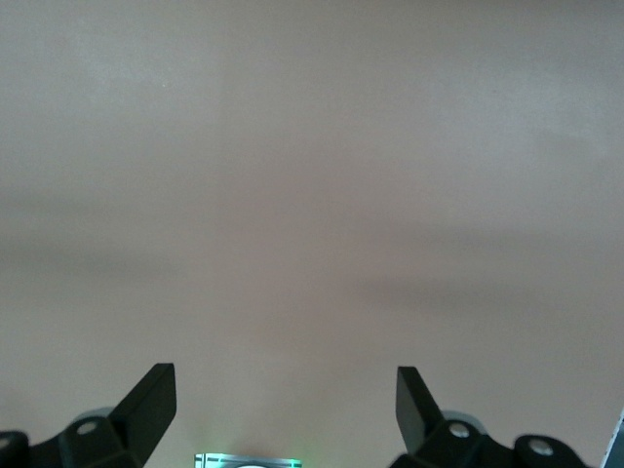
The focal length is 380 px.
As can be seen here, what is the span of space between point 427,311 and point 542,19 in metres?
0.458

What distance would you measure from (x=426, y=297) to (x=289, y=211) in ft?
0.875

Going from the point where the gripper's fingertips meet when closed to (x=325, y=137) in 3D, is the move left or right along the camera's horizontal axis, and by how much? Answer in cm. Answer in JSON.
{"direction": "right", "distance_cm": 2.6}

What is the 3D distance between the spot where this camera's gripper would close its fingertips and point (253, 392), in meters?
0.546

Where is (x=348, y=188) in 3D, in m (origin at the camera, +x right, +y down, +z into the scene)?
(0.051, -0.071, 0.569)

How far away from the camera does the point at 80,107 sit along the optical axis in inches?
20.74

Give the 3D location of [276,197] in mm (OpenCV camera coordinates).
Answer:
(-57, -57, 569)

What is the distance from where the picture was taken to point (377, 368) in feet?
2.135

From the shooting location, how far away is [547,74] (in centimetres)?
53.5

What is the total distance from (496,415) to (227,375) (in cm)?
49.2

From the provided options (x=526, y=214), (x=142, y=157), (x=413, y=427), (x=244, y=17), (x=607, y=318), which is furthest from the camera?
(x=607, y=318)

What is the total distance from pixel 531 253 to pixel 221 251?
495 mm

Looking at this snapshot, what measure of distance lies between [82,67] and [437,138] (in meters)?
0.510

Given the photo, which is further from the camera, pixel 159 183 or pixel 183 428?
pixel 183 428

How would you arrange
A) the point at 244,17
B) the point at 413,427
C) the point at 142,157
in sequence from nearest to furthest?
the point at 413,427
the point at 244,17
the point at 142,157

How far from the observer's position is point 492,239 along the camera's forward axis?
0.597 metres

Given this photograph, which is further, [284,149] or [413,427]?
[284,149]

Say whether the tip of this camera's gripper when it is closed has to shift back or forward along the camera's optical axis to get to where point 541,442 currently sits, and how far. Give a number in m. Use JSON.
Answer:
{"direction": "back", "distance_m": 0.068}

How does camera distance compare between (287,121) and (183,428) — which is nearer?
(287,121)

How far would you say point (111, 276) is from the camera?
0.594 m

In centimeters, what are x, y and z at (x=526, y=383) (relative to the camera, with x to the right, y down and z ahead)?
(37.8, 26.5, 66.8)

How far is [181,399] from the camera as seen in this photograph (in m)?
0.656

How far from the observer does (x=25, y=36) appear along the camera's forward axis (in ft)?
1.650

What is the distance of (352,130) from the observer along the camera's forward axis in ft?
1.795

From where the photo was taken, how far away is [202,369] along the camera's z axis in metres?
0.642

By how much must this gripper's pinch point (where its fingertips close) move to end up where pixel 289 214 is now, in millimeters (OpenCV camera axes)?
(-28, -93, 412)

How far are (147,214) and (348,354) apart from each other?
1.298ft
